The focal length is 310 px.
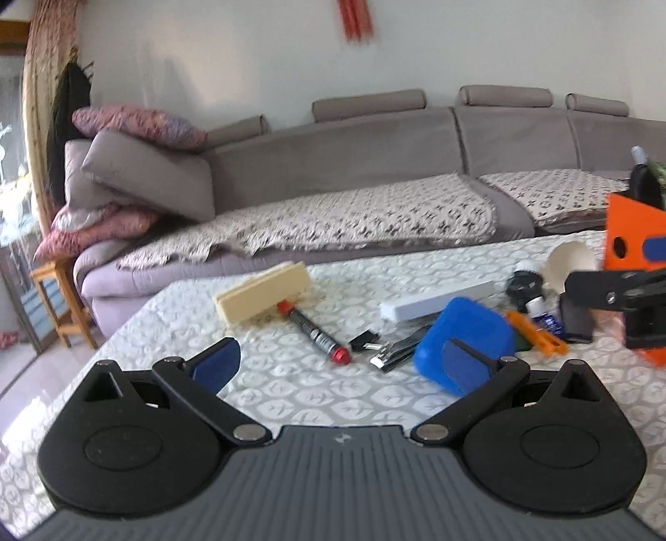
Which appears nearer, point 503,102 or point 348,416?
point 348,416

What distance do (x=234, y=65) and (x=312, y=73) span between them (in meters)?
0.40

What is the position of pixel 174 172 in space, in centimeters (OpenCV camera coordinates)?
(-68.5, -38.1, 107.3)

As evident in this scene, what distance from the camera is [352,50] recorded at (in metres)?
1.18

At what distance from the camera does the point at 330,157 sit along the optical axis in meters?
1.30

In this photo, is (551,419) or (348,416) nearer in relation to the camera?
(551,419)

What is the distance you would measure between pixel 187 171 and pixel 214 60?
24.87 inches

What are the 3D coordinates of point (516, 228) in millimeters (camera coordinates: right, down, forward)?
(415, -92, 663)

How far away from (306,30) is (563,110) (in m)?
1.32

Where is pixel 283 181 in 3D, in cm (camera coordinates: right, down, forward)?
(-27.5, -38.3, 134.5)

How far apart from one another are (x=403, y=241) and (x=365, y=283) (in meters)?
0.37

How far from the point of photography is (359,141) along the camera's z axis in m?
1.27

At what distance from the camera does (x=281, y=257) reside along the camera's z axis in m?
0.71

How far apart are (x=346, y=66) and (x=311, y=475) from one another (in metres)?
1.51

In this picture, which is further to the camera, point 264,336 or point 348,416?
point 264,336

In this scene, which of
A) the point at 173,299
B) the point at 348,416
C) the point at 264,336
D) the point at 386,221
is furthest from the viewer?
the point at 386,221

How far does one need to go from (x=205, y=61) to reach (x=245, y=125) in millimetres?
472

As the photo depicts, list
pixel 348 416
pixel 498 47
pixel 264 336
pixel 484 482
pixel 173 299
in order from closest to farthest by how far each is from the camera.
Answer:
pixel 484 482 → pixel 348 416 → pixel 264 336 → pixel 173 299 → pixel 498 47

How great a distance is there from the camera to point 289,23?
3.701 ft

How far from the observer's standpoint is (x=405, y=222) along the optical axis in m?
0.70

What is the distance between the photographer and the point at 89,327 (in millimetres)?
1033

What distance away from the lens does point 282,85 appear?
1256 millimetres

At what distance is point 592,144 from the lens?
1123 millimetres
